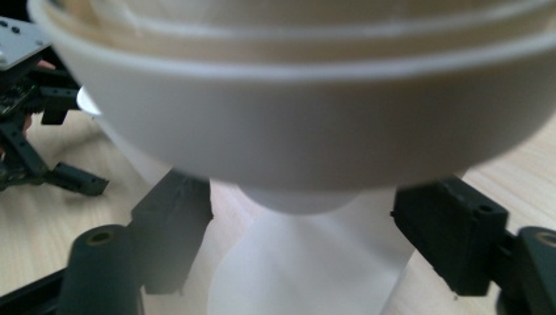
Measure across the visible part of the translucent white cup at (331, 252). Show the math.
True size ≈ 12.2 cm
Edge pixels: (228, 252), (412, 252)
Size in the image = 412 − 228 = 184 px
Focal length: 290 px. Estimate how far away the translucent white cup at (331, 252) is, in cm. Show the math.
Depth = focal length × true size / size in the image = 290 × 12.2 / 184 = 19.2 cm
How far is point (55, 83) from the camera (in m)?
0.261
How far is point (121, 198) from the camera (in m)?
0.253
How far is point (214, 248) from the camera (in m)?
0.213
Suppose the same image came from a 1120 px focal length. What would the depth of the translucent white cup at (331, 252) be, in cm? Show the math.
Depth = focal length × true size / size in the image = 1120 × 12.2 / 184 = 74.3 cm
